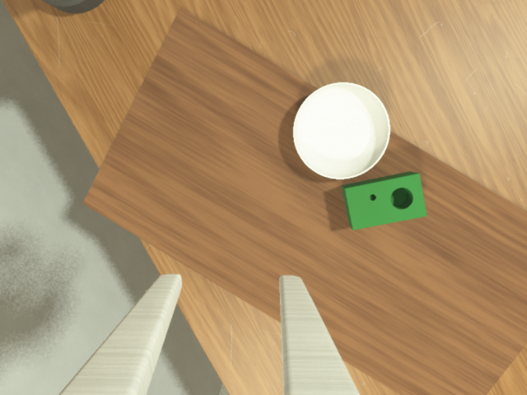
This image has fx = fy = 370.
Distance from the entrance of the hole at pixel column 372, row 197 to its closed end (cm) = 0.6
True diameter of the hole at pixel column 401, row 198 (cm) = 2.0
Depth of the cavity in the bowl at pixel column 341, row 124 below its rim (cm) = 1.9
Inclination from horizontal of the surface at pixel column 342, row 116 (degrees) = 0
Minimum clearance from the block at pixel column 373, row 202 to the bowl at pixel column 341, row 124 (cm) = 0.8
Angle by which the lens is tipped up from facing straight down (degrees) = 9
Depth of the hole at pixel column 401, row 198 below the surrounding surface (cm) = 2.2
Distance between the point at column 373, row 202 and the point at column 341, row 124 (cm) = 8.3
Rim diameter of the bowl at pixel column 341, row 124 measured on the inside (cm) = 8.7
